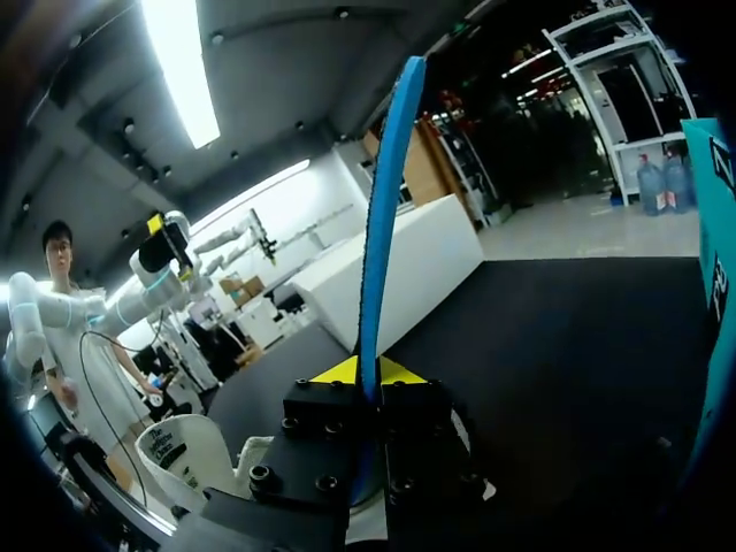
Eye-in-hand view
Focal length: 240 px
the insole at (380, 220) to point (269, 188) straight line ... 5.02 metres
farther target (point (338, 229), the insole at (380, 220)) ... point (338, 229)
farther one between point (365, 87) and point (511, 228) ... point (365, 87)
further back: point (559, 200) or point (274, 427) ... point (559, 200)
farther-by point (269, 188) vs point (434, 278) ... 4.00 metres
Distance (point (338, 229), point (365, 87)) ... 2.83 metres
